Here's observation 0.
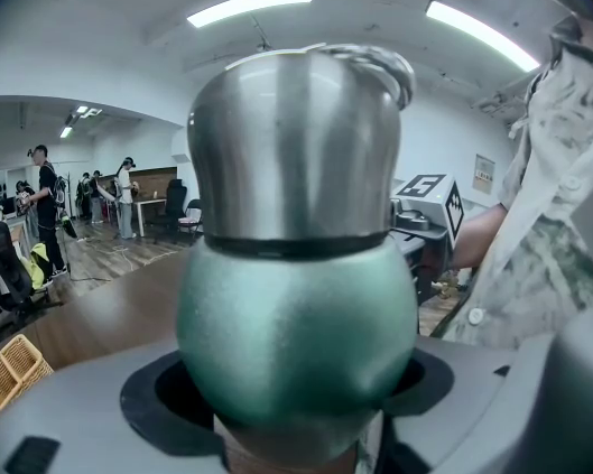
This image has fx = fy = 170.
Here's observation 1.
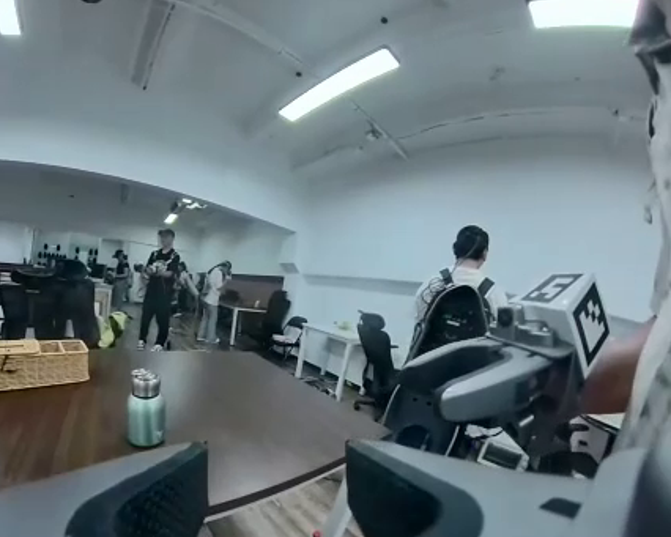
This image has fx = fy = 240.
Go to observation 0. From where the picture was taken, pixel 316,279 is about 6 centimeters away.
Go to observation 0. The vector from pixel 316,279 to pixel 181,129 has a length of 393 centimeters.
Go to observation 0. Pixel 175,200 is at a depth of 300 centimeters.
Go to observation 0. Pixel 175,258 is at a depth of 67 centimeters.
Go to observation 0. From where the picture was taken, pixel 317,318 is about 6 centimeters away.
